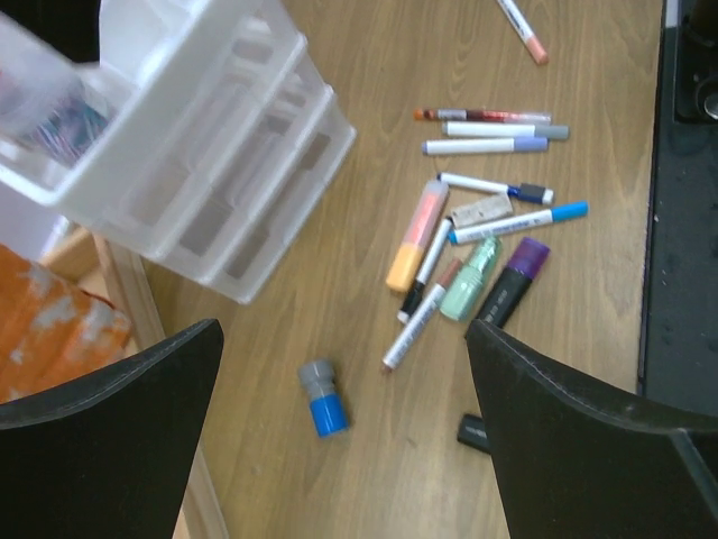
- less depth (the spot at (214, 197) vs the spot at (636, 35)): spot at (214, 197)
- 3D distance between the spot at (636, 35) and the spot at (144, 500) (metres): 0.55
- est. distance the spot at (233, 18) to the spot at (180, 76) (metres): 0.06
